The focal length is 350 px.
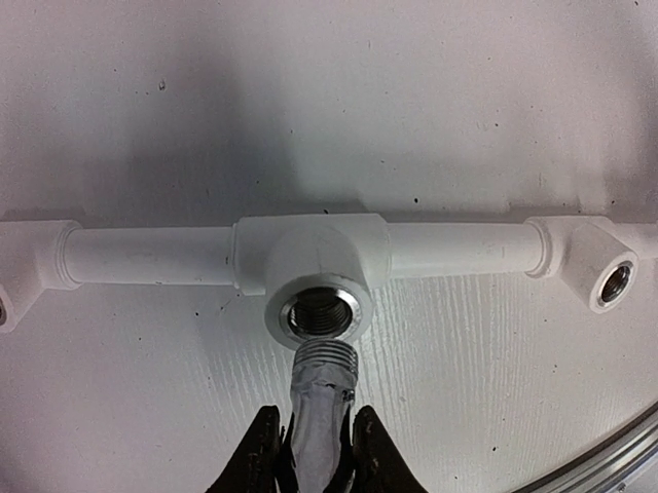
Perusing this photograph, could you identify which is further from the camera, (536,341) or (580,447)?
(580,447)

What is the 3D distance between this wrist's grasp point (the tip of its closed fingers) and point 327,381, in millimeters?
17

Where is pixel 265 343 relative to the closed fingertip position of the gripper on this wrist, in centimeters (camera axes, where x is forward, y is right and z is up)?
(8.0, -2.8, -0.2)

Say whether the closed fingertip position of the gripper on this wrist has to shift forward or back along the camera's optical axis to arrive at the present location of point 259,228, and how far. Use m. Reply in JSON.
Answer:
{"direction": "forward", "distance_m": 0.049}

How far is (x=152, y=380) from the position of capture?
6.71 inches

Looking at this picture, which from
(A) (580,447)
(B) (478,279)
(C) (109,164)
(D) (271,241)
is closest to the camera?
(D) (271,241)

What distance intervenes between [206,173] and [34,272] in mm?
104

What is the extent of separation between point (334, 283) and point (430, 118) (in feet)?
0.37

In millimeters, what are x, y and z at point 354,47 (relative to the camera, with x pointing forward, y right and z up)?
(162, 18, 100)

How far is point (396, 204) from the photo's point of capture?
0.17m

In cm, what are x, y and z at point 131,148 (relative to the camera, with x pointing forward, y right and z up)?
(15.7, -9.7, 4.7)

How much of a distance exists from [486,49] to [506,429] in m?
0.25

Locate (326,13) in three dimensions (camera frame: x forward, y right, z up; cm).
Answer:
(15.9, 0.3, 12.0)

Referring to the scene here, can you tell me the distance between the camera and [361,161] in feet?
0.55

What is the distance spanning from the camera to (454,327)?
0.600ft

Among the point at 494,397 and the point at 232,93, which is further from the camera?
the point at 494,397

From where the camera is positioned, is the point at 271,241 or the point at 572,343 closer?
the point at 271,241

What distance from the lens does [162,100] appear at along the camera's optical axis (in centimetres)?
15.6

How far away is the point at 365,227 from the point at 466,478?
204 mm

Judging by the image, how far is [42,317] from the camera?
16.1 centimetres

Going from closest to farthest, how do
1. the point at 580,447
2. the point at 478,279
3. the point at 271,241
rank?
1. the point at 271,241
2. the point at 478,279
3. the point at 580,447

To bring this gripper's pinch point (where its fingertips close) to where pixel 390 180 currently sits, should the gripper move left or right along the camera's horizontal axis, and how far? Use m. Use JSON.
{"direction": "right", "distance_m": 0.035}

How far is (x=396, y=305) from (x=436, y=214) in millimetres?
52

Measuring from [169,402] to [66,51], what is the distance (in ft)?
0.70

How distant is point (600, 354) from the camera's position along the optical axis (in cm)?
20.0

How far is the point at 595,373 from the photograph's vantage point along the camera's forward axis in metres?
0.20

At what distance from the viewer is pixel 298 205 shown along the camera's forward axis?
6.62 inches
